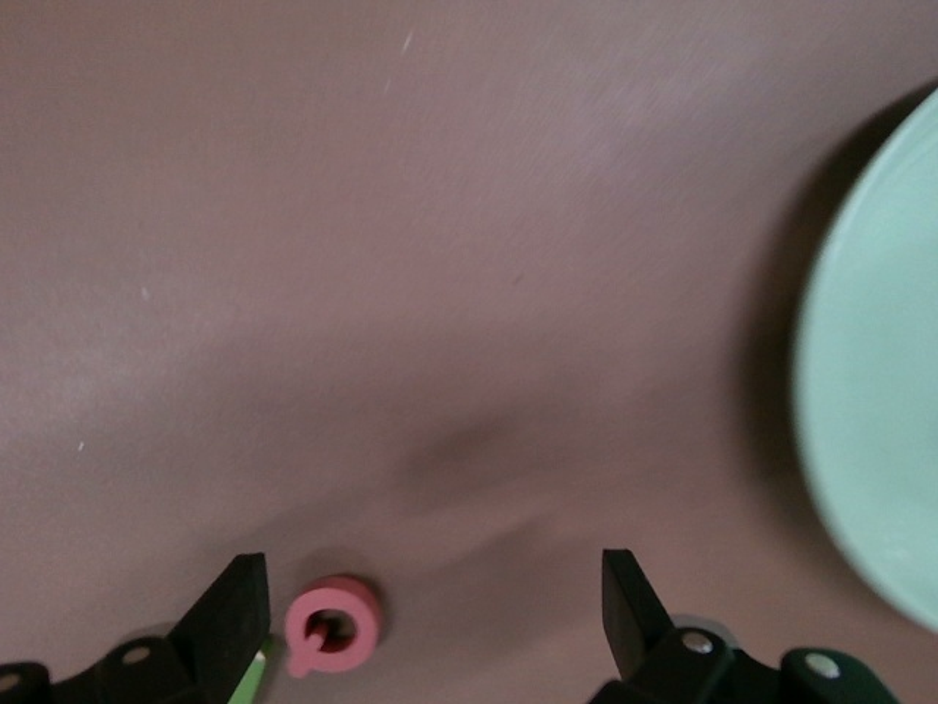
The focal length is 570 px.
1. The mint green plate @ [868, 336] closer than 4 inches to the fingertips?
No.
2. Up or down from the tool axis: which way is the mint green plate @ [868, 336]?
Up.
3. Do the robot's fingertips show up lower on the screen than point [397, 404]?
Yes.
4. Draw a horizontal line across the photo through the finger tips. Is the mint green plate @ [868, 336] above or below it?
Above.
